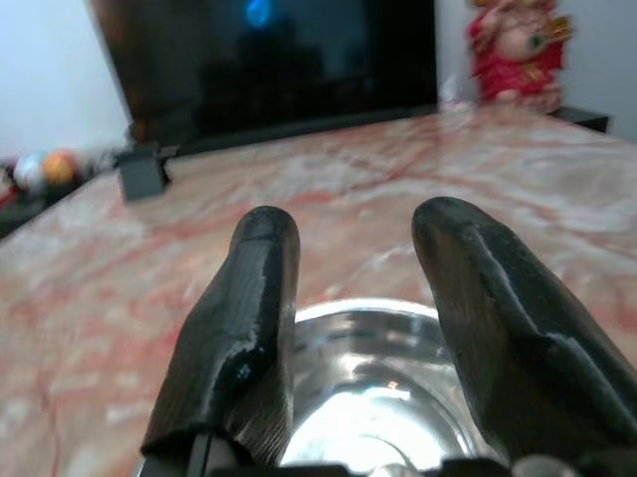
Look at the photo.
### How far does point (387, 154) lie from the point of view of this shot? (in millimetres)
624 millimetres

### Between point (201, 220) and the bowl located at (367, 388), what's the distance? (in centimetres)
36.1 centimetres

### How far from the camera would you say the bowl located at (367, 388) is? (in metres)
0.217 metres

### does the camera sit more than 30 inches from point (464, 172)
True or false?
false

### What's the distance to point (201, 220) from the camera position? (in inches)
20.3 inches

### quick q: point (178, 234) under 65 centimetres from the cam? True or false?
true

